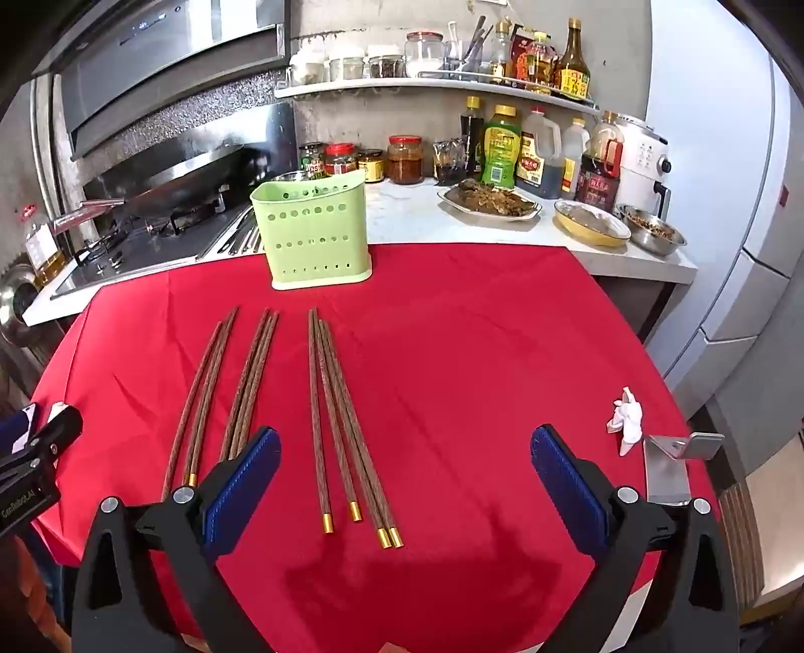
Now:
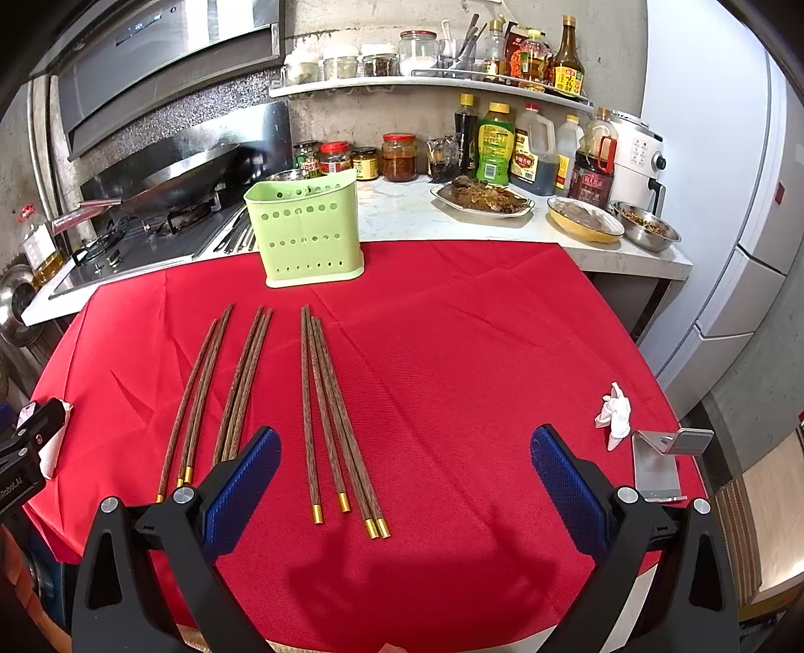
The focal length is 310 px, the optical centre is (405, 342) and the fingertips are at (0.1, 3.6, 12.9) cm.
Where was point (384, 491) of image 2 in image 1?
[396, 500]
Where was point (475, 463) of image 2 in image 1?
[487, 470]
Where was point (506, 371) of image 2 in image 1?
[517, 377]
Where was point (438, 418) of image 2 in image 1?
[450, 425]
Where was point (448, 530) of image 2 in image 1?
[460, 538]
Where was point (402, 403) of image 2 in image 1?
[414, 410]
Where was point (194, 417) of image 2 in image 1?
[198, 422]
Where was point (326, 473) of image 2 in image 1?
[337, 481]
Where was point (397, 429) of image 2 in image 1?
[409, 437]
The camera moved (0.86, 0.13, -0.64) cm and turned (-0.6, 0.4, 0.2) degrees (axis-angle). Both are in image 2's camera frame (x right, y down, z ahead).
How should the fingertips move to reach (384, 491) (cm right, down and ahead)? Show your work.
Same point in image 1: (396, 500)
Lens distortion: too large to triangulate
Depth by eye ≈ 22.2 cm
Right of the camera ≈ -1.7 cm
Down from the camera ≈ 11.6 cm
Offset = (right, down, depth) - fingertips = (-1.7, 11.6, 22.2) - (0.1, 3.6, 12.9) = (-1.8, 8.0, 9.3) cm
Between the fingers? no
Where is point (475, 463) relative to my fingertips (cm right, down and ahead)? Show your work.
Same point in image 1: (487, 470)
Lens distortion: too large to triangulate
Depth by eye ≈ 23.9 cm
Right of the camera ≈ 5.8 cm
Down from the camera ≈ 10.0 cm
Offset = (right, down, depth) - fingertips = (5.8, 10.0, 23.9) - (0.1, 3.6, 12.9) = (5.7, 6.4, 11.0) cm
Between the fingers? no
